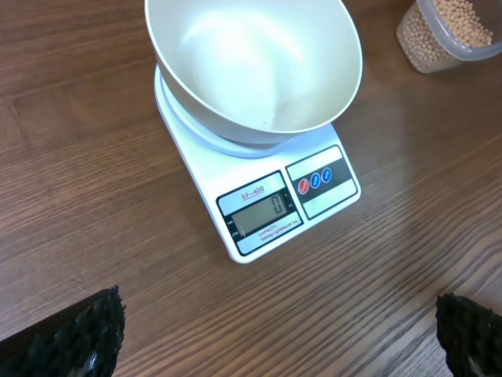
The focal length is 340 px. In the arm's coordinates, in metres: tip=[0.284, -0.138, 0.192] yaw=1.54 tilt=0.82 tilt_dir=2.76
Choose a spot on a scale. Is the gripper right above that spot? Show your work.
Scale: at (277, 186)
Where the gripper would land: (200, 298)
Error right in the image ≈ 0.059 m
Error up in the image ≈ 0.098 m
Image right, in the arm's axes = (cos(yaw), sin(yaw)) = (cos(1.54), sin(1.54)) = (0.031, 1.000)
Image up, in the arm's axes = (-sin(yaw), cos(yaw)) = (-1.000, 0.031)
Move = error right * image right + error up * image up = 0.059 * (0.031, 1.000) + 0.098 * (-1.000, 0.031) = (-0.096, 0.062) m
New position = tip + move = (0.284, -0.138) + (-0.096, 0.062) = (0.188, -0.076) m
Length of the move = sqrt((-0.096)^2 + 0.062^2) = 0.114 m
Lined up (within 0.02 m)? 0.114 >= 0.02, so no
